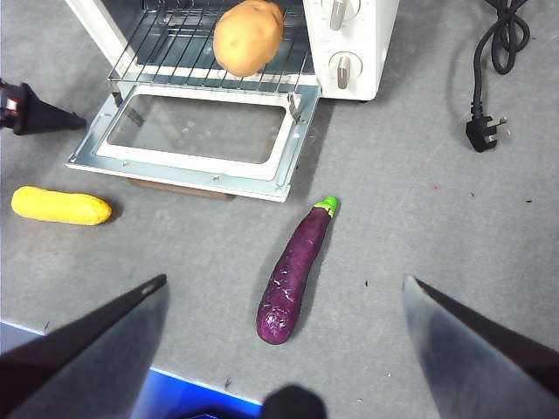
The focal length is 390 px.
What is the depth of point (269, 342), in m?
0.360
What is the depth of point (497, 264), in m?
0.376
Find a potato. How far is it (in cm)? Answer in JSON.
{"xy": [249, 30], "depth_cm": 40.1}
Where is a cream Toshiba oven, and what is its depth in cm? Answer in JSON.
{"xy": [181, 122], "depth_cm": 54.9}
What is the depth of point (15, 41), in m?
0.722
